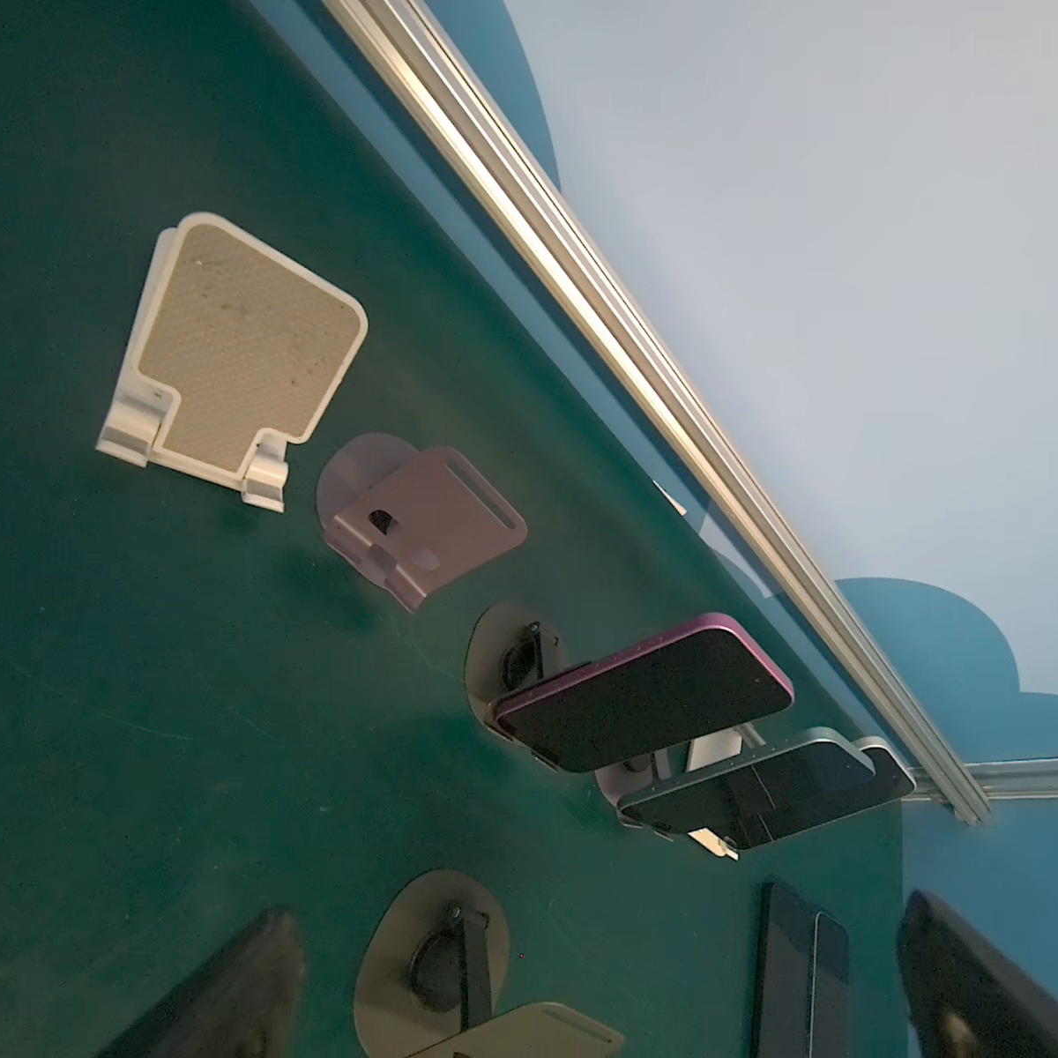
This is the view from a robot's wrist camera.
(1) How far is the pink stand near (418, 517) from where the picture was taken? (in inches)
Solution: 10.8 inches
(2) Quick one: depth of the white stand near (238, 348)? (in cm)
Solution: 22.1 centimeters
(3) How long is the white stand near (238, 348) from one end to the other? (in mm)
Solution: 97 millimeters
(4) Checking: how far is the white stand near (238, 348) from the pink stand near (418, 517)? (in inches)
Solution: 3.6 inches
